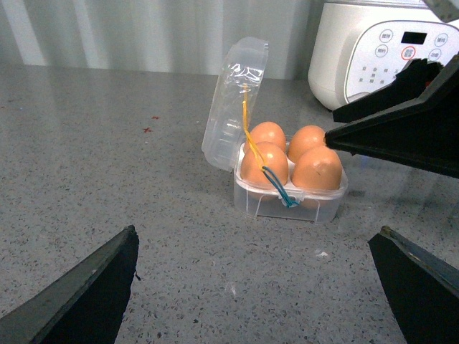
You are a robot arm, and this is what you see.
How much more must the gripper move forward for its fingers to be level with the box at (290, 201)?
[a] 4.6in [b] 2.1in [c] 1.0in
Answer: [a] 4.6in
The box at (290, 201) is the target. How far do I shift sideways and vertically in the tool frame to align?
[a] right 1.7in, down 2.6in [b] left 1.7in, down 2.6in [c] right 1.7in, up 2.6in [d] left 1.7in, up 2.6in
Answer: [a] right 1.7in, down 2.6in
